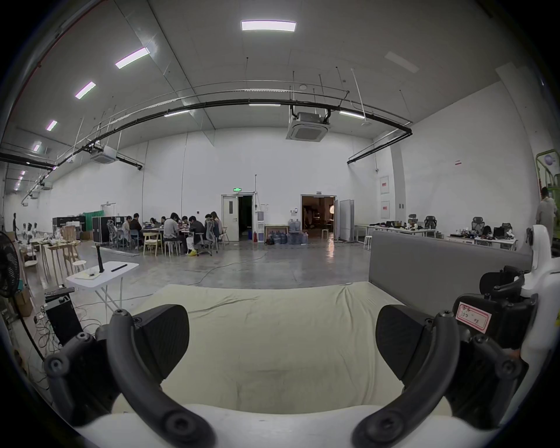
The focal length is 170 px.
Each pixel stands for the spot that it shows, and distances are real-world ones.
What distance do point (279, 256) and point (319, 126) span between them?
3.657m

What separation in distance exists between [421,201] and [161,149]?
12380mm

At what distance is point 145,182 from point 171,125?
3.187 metres

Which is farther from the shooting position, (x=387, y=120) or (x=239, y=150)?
(x=239, y=150)

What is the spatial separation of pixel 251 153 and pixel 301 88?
3652mm

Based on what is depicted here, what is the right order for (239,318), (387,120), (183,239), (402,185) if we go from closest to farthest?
(239,318) < (387,120) < (183,239) < (402,185)

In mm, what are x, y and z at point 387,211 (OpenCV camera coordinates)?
(5158, -648, 6928)

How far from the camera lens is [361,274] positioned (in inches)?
116.37

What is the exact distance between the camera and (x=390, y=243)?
1.146m

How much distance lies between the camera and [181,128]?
6034 mm

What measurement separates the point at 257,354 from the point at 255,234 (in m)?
6.487

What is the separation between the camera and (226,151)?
22.493 feet

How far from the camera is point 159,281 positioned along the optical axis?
93.20 inches

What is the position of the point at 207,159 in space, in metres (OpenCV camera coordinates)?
(-3.348, -2.959, 6.788)

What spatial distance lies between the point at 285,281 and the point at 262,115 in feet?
20.989

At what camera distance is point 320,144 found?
723.3cm

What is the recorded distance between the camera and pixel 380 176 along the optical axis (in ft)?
23.899

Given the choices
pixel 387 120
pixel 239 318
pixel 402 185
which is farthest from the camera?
pixel 402 185

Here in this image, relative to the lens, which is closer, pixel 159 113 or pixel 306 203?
pixel 159 113

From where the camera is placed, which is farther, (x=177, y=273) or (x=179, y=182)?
(x=179, y=182)

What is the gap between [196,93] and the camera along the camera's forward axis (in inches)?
152.26

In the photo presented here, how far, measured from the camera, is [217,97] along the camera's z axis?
428.4 centimetres

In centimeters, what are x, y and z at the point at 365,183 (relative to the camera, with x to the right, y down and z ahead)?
(431.6, -210.0, 754.6)
